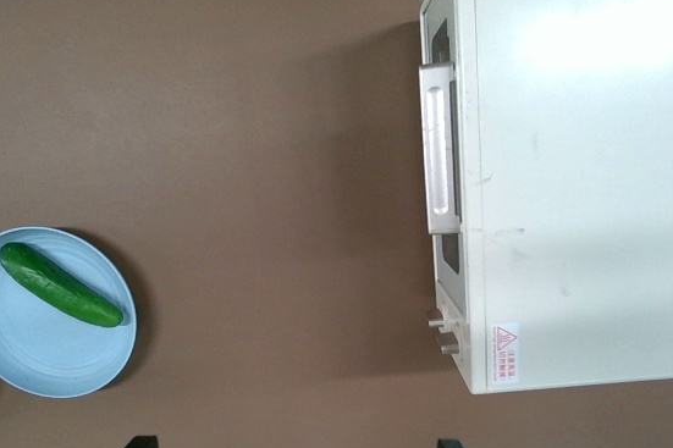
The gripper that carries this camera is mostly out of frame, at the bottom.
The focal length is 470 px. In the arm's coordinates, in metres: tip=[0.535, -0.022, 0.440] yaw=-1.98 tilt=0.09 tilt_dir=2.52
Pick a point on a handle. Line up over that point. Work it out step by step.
Handle: at (435, 75)
Spot straight below the gripper: (336, 243)
Gap right in the picture: about 0.083 m
Gap up in the picture: about 0.158 m
Picture right, in the arm's axes = (cos(yaw), sin(yaw)) = (cos(-1.98), sin(-1.98)) = (-0.398, -0.917)
Picture up, in the arm's axes = (-sin(yaw), cos(yaw)) = (0.917, -0.398)
Move = gap right * picture right + gap up * picture up = 0.083 * (-0.398, -0.917) + 0.158 * (0.917, -0.398) = (0.112, -0.139) m
Target = tip + move = (0.535, -0.022) + (0.112, -0.139) = (0.647, -0.161) m
Distance to move = sqrt(0.112^2 + (-0.139)^2) = 0.179 m
Lined up already (within 0.02 m)? 0.179 >= 0.02, so no
